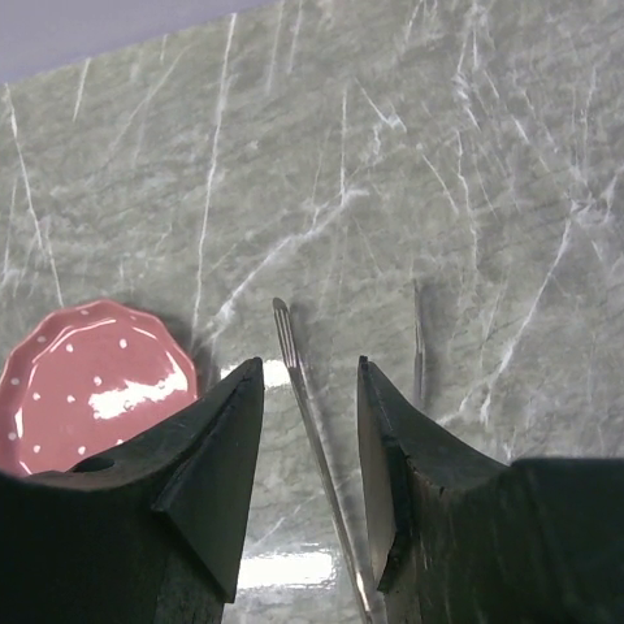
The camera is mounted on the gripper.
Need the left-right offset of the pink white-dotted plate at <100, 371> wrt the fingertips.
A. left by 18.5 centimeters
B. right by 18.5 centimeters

A. left by 18.5 centimeters

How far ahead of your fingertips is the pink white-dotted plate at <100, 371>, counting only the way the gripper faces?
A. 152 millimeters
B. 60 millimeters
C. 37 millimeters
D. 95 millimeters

A. 152 millimeters

